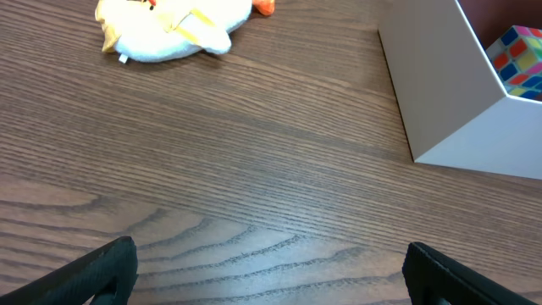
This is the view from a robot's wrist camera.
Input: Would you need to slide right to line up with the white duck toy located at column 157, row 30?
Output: no
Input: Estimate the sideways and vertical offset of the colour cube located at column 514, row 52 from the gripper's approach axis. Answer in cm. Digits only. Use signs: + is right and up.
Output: (+26.3, +4.1)
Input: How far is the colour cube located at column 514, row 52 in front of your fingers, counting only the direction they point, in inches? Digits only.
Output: 9.6
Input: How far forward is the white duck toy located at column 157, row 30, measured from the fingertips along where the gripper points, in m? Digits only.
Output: 0.163
